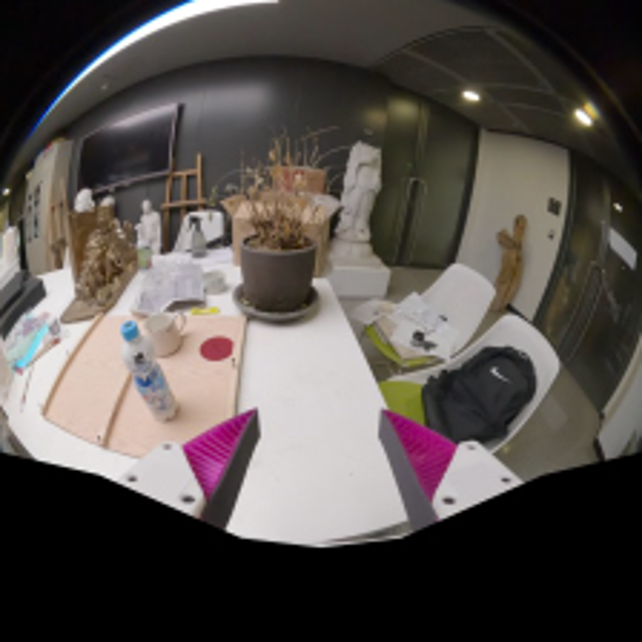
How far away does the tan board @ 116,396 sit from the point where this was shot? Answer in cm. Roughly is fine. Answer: Around 37 cm
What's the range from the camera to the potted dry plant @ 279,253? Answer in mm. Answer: Around 614 mm
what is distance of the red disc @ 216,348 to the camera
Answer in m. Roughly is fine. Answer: Around 0.58 m
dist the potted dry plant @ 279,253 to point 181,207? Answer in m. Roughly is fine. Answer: Around 2.34 m
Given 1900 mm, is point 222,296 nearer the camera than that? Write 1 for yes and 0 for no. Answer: 1
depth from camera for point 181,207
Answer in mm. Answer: Around 2177 mm
